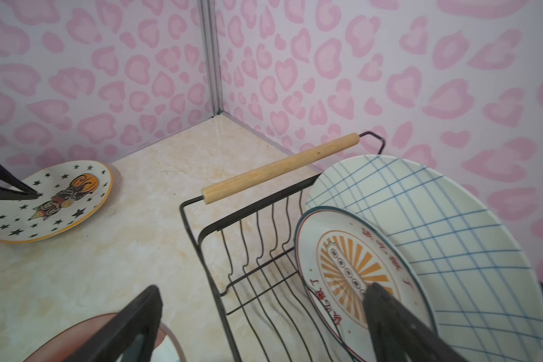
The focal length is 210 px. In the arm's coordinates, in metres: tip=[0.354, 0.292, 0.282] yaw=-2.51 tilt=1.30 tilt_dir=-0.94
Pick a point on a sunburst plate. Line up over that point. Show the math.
Sunburst plate: at (349, 273)
Going straight down, the gripper lands: below the picture
Error right in the picture ≈ 0.123 m
Error up in the picture ≈ 0.088 m
Picture right, in the arm's axes = (cos(yaw), sin(yaw)) = (cos(-2.51), sin(-2.51)) = (-0.807, -0.590)
Picture up, in the arm's axes = (-sin(yaw), cos(yaw)) = (0.590, -0.807)
Move = error right × picture right + error up × picture up = 0.123 × (-0.807, -0.590) + 0.088 × (0.590, -0.807) = (-0.047, -0.144) m
Target = tip + move = (0.354, 0.292) + (-0.047, -0.144) = (0.307, 0.148) m
Distance to move = √((-0.047)² + (-0.144)²) = 0.151 m
Already lined up (within 0.02 m)? 0.151 ≥ 0.02, so no
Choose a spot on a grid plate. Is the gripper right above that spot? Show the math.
Grid plate: at (433, 222)
Going straight down, the gripper lands: below the picture
Error right in the picture ≈ 0.172 m
Error up in the picture ≈ 0.086 m
Picture right, in the arm's axes = (cos(yaw), sin(yaw)) = (cos(-2.51), sin(-2.51)) = (-0.807, -0.590)
Picture up, in the arm's axes = (-sin(yaw), cos(yaw)) = (0.590, -0.807)
Move = error right × picture right + error up × picture up = 0.172 × (-0.807, -0.590) + 0.086 × (0.590, -0.807) = (-0.088, -0.171) m
Target = tip + move = (0.354, 0.292) + (-0.088, -0.171) = (0.266, 0.121) m
Distance to move = √((-0.088)² + (-0.171)²) = 0.192 m
Lined up (within 0.02 m)? 0.192 ≥ 0.02, so no
